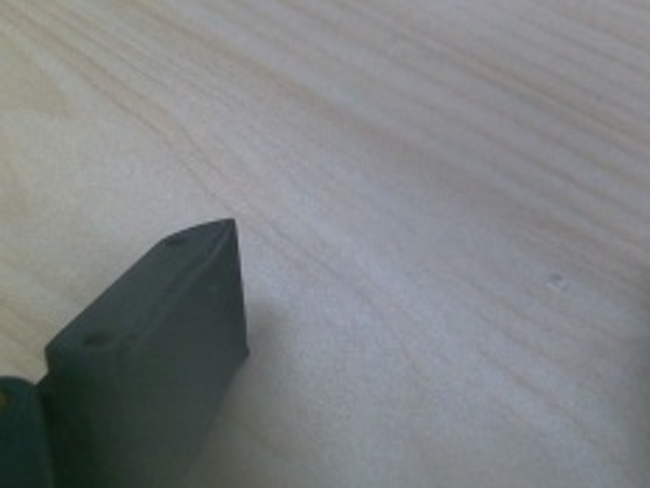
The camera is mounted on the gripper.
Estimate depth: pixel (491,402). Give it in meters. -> Approx. 0.097 meters.
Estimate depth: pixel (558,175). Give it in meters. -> Approx. 0.114 meters.
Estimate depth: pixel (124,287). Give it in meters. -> Approx. 0.072 meters.
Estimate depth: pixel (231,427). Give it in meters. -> Approx. 0.102 meters.
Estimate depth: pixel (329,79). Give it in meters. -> Approx. 0.132 meters.
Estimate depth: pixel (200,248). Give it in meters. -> Approx. 0.080 meters.
